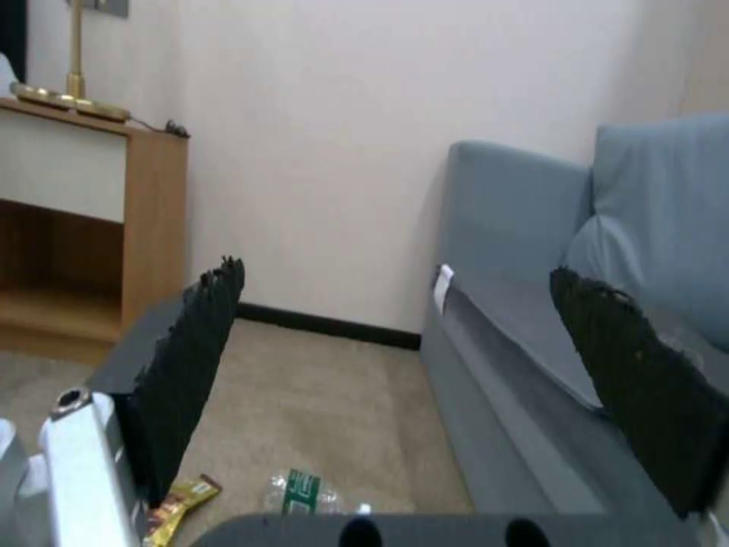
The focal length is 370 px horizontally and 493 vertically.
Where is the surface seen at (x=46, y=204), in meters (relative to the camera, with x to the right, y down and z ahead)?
(-0.705, -0.115, 0.813)

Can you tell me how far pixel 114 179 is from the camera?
82.2 cm

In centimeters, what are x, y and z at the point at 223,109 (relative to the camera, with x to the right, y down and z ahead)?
(-46.0, -40.1, 119.5)

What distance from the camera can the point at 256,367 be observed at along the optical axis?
1.042 metres

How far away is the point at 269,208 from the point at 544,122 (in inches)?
37.90

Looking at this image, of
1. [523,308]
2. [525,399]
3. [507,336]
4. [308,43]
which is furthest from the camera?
[308,43]

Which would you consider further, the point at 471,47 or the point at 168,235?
the point at 471,47

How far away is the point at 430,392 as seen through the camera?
113.3 centimetres

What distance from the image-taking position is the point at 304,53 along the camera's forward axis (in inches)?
46.69

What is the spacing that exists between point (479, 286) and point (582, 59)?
79.6 centimetres

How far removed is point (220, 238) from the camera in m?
1.249

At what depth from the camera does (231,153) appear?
1215 mm

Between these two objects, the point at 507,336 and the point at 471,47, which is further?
the point at 471,47

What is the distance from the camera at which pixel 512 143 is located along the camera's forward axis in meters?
1.268

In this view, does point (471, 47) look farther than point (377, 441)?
Yes

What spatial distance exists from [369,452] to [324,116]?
2.633ft

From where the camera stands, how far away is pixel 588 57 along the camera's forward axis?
1241 mm

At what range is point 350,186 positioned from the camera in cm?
125.6

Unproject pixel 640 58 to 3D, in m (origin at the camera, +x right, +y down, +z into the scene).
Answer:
(0.932, -0.551, 1.252)

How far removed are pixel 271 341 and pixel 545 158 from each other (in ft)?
3.142

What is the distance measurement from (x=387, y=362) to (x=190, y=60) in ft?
3.166

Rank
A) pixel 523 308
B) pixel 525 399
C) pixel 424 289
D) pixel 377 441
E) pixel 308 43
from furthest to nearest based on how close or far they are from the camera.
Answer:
pixel 424 289
pixel 308 43
pixel 377 441
pixel 523 308
pixel 525 399

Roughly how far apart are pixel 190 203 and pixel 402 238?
2.355ft
